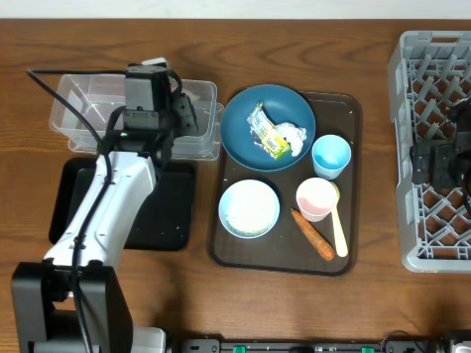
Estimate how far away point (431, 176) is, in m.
0.680
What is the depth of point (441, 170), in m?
0.674
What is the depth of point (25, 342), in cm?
43.6
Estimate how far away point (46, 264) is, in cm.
43.3
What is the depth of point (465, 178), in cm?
62.5
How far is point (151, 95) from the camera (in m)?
0.615
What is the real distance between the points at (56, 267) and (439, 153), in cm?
52.3
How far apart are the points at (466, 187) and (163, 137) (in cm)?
42.9
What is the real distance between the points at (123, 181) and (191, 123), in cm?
25.1
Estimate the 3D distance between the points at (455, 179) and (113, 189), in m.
0.470
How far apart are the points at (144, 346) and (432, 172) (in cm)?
48.1
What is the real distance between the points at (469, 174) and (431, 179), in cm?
7.1
